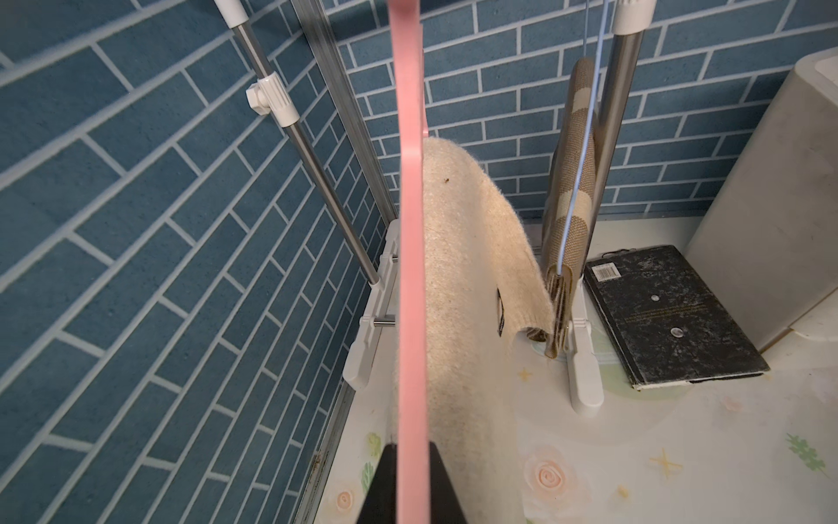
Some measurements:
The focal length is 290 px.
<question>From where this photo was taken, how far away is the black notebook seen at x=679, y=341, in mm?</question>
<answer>421 millimetres.</answer>
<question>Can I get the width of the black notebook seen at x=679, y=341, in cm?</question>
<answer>16.6 centimetres.</answer>
